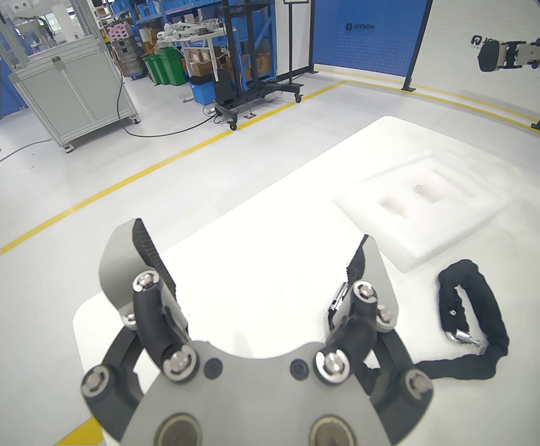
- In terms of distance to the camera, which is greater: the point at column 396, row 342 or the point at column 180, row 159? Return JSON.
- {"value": "point at column 180, row 159"}
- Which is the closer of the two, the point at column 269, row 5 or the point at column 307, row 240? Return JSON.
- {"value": "point at column 307, row 240"}
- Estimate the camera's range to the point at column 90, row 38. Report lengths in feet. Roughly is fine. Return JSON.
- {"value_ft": 6}
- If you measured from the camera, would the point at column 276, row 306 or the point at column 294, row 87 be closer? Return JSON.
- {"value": "point at column 276, row 306"}
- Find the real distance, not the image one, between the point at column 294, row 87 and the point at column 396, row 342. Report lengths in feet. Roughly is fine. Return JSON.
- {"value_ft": 10}
